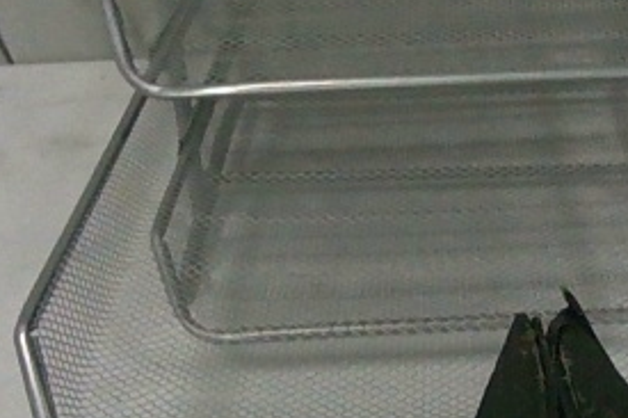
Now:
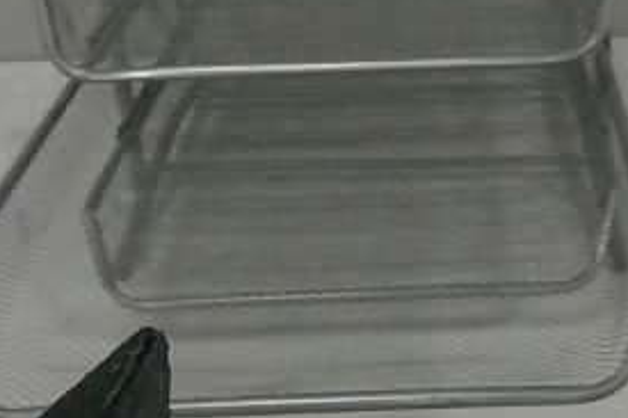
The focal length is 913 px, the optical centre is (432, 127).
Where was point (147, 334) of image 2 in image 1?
on the gripper
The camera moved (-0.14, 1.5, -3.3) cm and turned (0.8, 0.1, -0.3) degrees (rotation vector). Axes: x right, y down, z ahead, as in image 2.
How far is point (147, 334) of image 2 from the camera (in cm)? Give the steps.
Match in image 1: it moves with the camera, so can't triangulate
Depth ~ 9.6 cm
